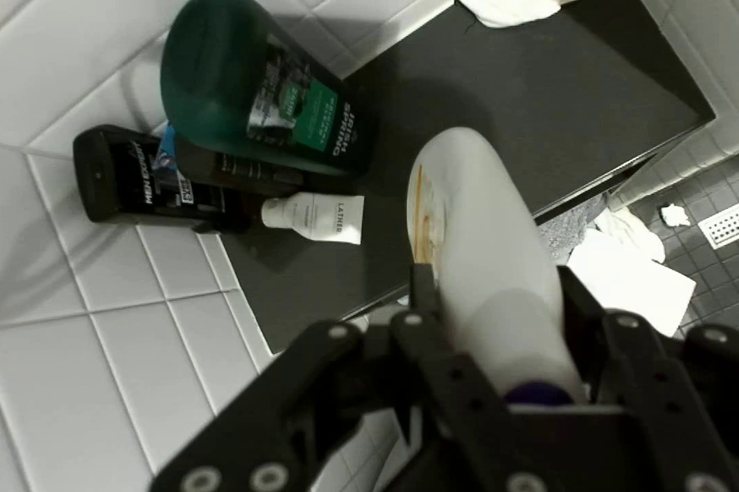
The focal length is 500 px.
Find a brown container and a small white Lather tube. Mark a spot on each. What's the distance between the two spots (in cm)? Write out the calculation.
Brown container: at (237, 171), depth: about 40.3 cm
Small white Lather tube: at (319, 218), depth: about 49.6 cm
Gap in the image plane: about 6.1 cm
Depth gap = 49.6 - 40.3 = 9.3 cm
Distance = sqrt(gap in the image plane^2 + depth gap^2) = sqrt(6.1^2 + 9.3^2) = 11.1 cm
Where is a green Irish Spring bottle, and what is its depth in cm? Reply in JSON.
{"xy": [224, 81], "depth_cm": 27.1}
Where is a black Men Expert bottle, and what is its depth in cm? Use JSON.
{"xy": [134, 178], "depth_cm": 38.9}
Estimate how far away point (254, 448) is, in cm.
8.4
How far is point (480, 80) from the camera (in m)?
0.46
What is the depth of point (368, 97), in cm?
48.8
